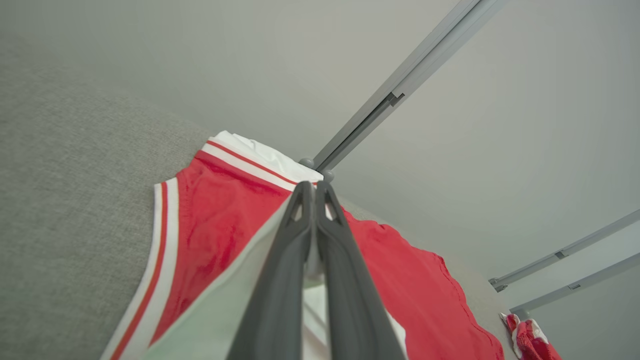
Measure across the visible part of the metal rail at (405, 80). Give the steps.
Physical span ≈ 6.4 cm
Opposite edges: (395, 70), (415, 90)
Apparent span = √((415 − 395)² + (90 − 70)²) = 28 px
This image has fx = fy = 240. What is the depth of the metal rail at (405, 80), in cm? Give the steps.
Distance from the camera = focal length × physical span / apparent span = 240 × 6.4 / 28 = 54.9 cm
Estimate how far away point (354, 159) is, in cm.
65.4
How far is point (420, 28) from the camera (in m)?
0.461
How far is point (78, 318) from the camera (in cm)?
11.0
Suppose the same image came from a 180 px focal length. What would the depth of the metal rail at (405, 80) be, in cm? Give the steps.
Distance from the camera = focal length × physical span / apparent span = 180 × 6.4 / 28 = 41.1 cm
